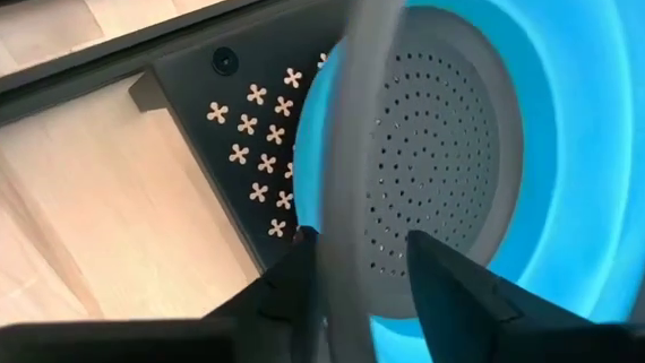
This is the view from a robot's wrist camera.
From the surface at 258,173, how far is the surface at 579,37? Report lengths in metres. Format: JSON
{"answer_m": 0.144}
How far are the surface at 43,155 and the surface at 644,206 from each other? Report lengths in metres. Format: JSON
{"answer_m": 0.312}
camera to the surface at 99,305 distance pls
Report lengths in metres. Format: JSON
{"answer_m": 0.237}
